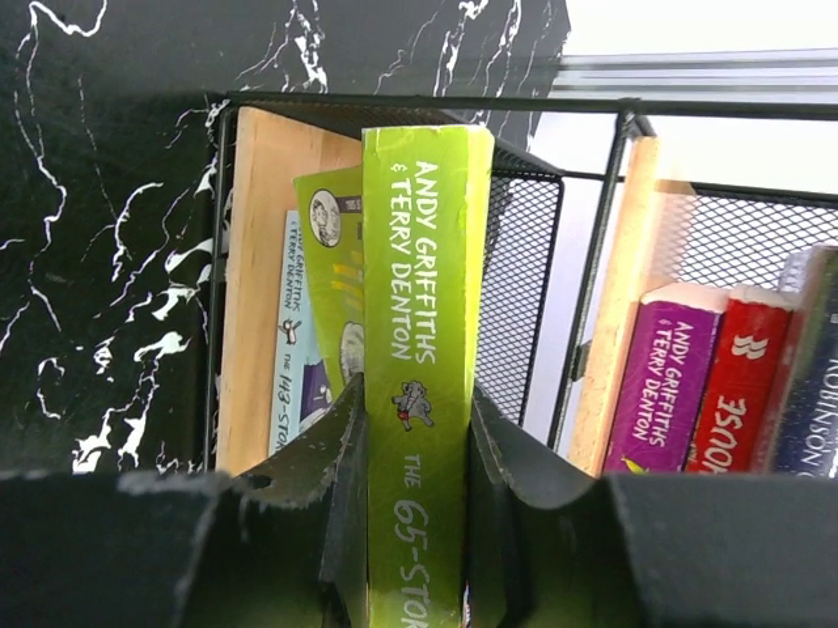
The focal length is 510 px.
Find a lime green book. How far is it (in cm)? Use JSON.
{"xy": [426, 173], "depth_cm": 10.1}
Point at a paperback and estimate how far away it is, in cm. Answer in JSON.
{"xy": [678, 314], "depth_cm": 15.2}
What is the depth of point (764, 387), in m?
0.14
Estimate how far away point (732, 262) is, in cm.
25.5
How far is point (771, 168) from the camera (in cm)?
44.6
